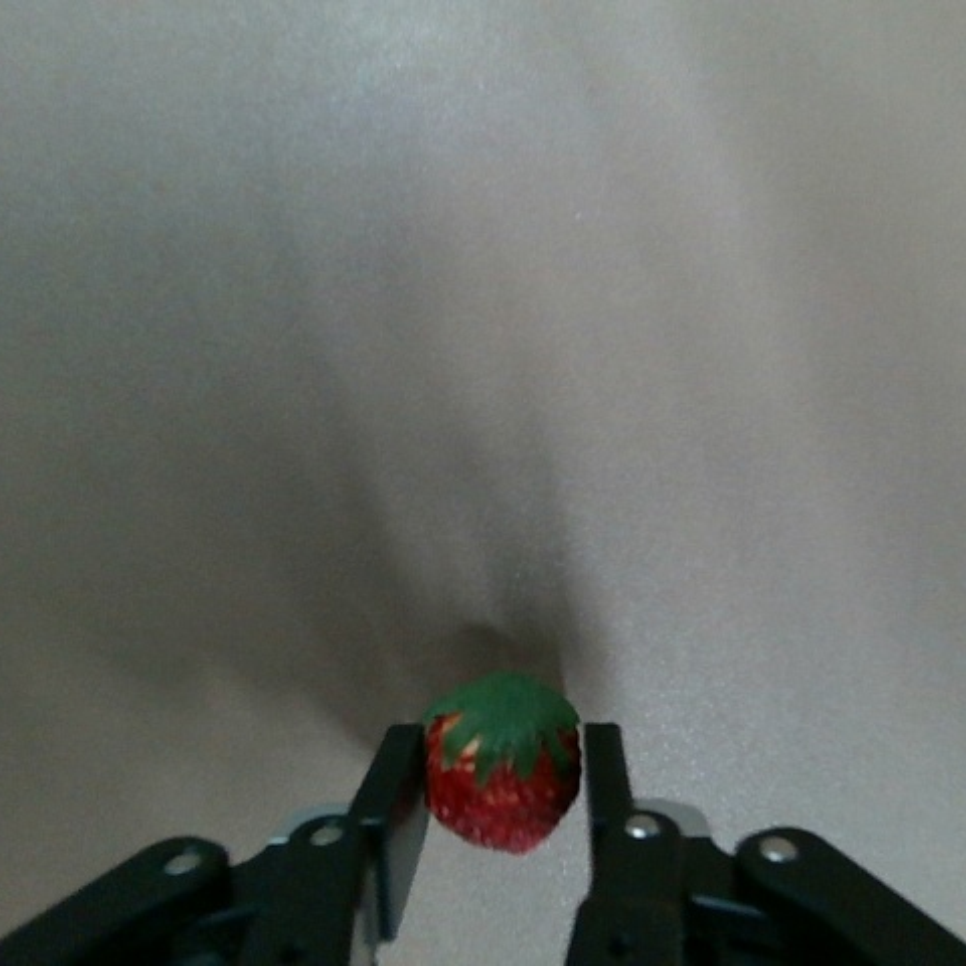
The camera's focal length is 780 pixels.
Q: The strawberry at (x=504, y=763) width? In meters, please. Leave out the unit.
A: 0.029
